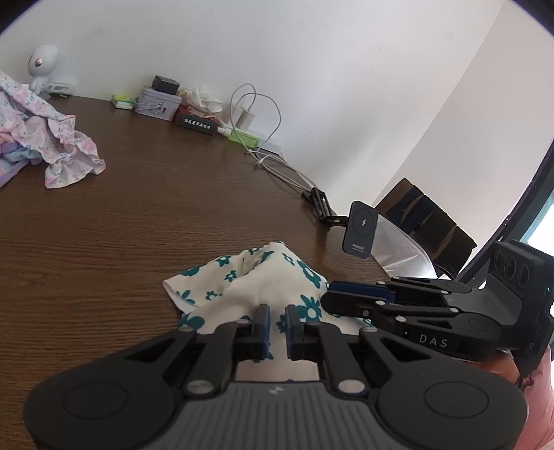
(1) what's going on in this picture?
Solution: A black gripper on the right is at a white cloth with a teal pattern on a brown table, with another gripper in the foreground, and a pastel cloth, cables and small items sit farther back.
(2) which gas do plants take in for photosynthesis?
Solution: carbon dioxide
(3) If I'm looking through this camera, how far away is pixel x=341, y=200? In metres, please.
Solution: 1.204 m
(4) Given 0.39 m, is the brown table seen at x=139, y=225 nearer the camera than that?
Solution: yes
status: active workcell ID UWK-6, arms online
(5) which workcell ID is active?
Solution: The active workcell ID is UWK-6.
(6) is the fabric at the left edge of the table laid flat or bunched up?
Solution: bunched up
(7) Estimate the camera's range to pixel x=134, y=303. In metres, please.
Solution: 0.177 m
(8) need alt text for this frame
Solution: Black robot grippers at a brown table with a white and teal patterned cloth.
